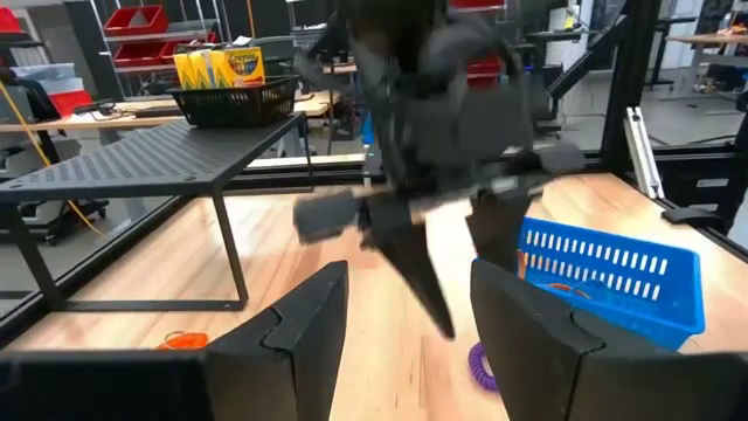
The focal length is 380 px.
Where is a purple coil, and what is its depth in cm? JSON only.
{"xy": [476, 372], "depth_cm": 28.4}
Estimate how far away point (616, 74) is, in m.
0.575
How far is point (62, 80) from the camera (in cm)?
212.5
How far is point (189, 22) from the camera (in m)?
4.056
